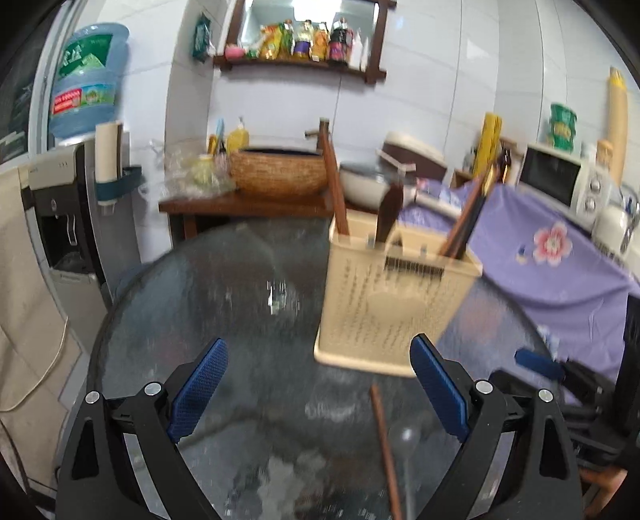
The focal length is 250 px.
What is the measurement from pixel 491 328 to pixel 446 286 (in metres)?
0.27

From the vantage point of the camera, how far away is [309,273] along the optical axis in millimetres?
439

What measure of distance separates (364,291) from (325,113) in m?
1.04

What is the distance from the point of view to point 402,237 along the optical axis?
255 mm

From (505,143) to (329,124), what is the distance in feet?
2.89

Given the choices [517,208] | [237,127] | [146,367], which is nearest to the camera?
[146,367]

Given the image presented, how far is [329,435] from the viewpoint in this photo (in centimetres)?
19.2

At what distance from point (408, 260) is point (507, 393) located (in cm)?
13.5

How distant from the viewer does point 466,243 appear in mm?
228

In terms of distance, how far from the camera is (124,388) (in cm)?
18.0

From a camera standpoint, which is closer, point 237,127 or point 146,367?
point 146,367

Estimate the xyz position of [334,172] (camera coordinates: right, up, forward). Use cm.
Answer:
(1.3, 7.8, 21.0)

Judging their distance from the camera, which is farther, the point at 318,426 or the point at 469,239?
the point at 469,239

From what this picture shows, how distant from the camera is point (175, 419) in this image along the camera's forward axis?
55mm

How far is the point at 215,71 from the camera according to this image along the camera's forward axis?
0.82 m

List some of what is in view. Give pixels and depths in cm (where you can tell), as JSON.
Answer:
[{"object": "wooden side table", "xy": [240, 205], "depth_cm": 71.0}, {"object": "water dispenser", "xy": [63, 223]}, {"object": "woven basin", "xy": [280, 171], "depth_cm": 70.3}, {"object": "clear spoon", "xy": [404, 440]}, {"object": "microwave", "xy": [560, 183]}]

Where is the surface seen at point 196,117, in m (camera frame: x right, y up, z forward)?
(-0.519, 0.609, 0.817)

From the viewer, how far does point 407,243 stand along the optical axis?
257 millimetres
